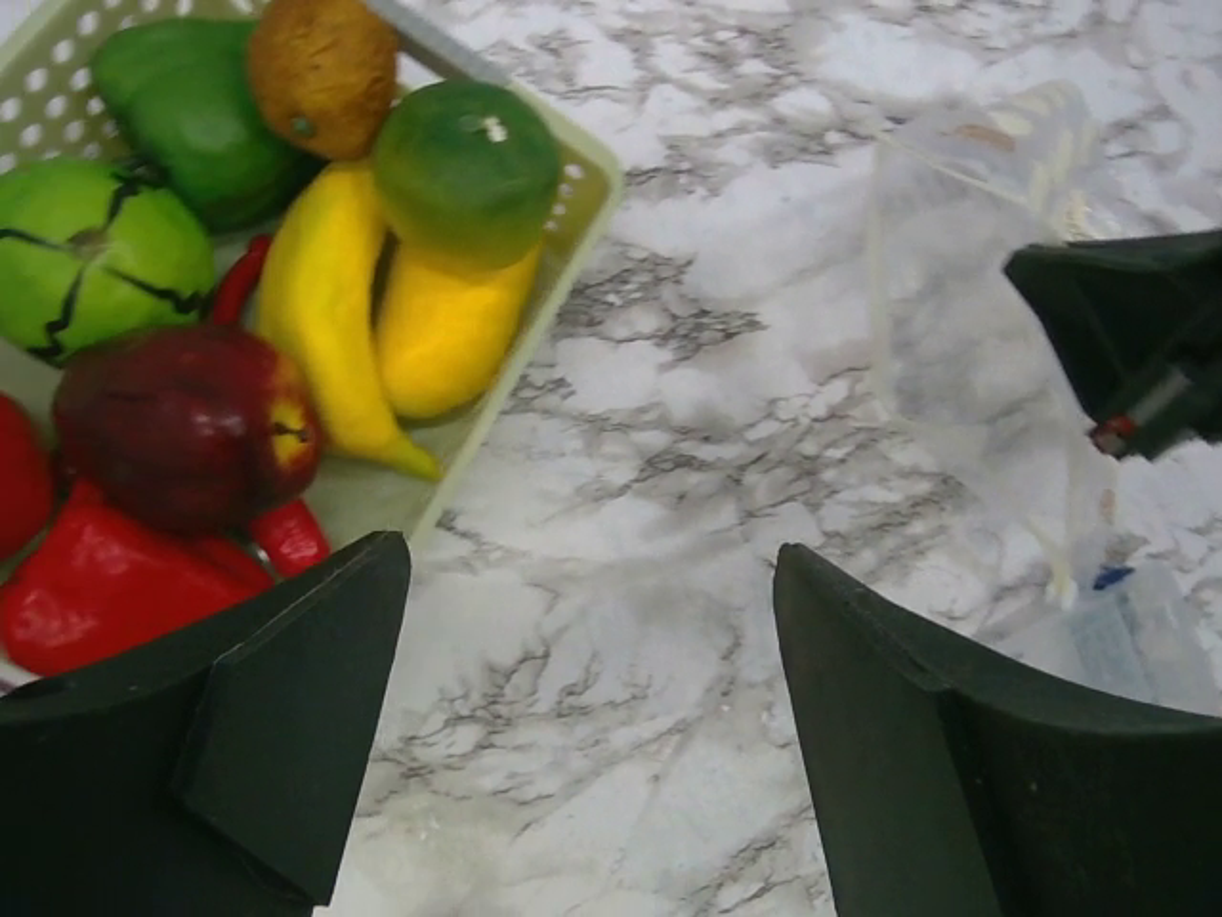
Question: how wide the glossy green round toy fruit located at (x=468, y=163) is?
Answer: Probably around 7.0 cm.

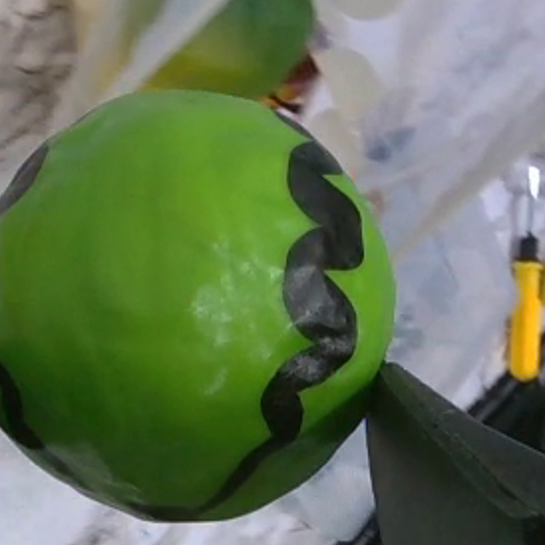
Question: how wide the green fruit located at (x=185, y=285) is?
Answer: Probably around 7.2 cm.

